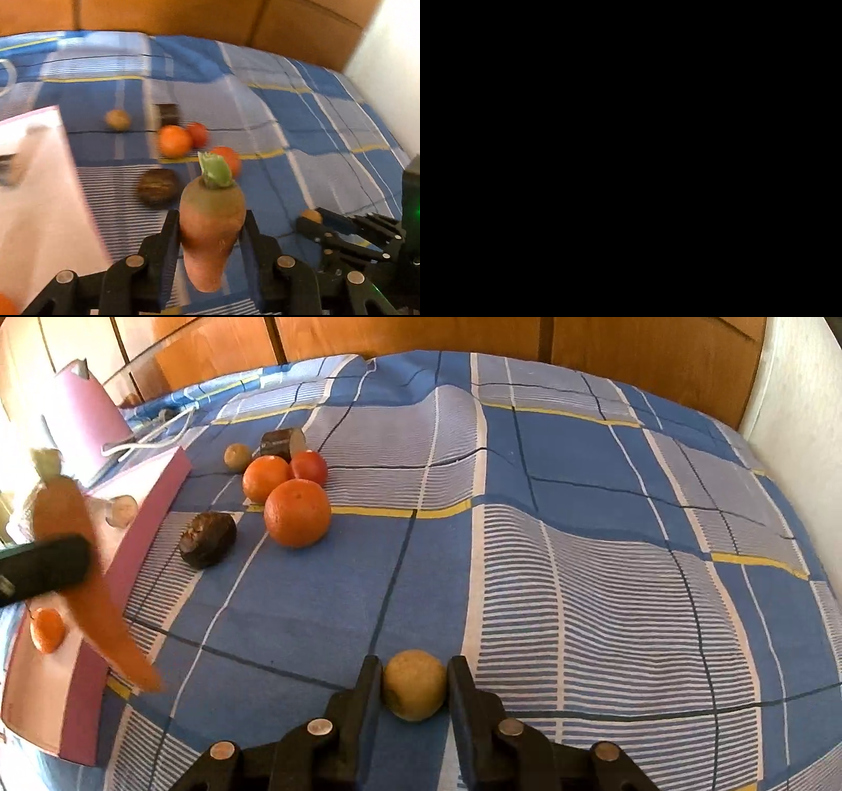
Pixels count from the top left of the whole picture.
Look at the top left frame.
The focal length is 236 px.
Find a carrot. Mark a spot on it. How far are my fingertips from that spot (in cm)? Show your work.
Where the fingertips would meet: pixel (208, 215), depth ≈ 13.1 cm
Carrot: pixel (212, 225), depth ≈ 9.8 cm
Ahead = object depth − fingertip depth = 9.8 − 13.1 = -3.3 cm
Right of the fingertips ≈ 0.2 cm
Down from the fingertips ≈ -0.4 cm
Total distance = √(ahead² + right² + down²) = √((-3.3)² + 0.2² + (-0.4)²) = 3.3 cm
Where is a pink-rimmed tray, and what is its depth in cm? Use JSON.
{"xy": [20, 225], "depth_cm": 15.8}
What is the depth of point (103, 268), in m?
0.16
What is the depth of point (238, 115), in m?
0.34
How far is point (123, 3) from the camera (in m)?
0.36
